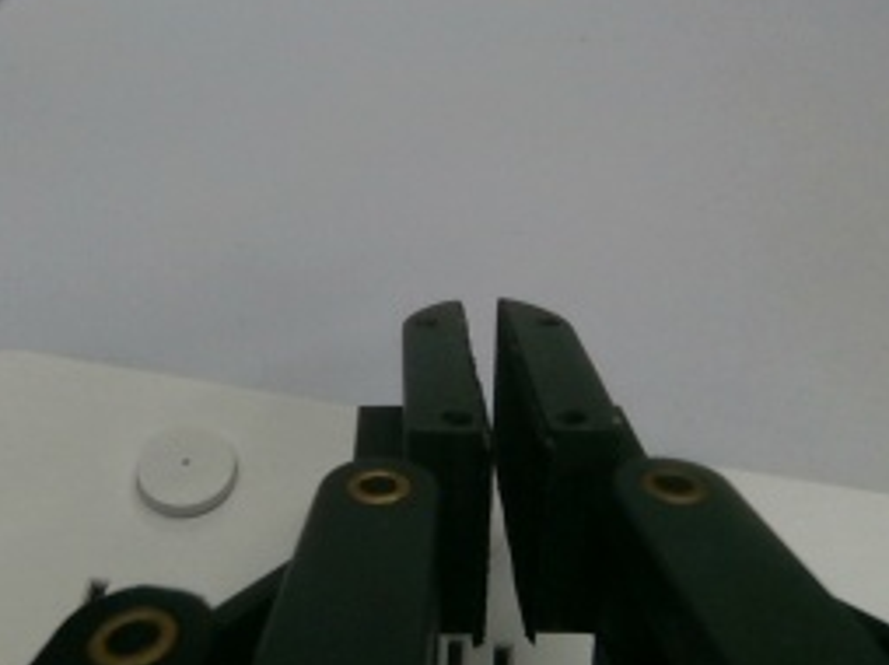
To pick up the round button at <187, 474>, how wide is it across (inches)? About 0.5 inches.
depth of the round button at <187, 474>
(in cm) About 11.1 centimeters.
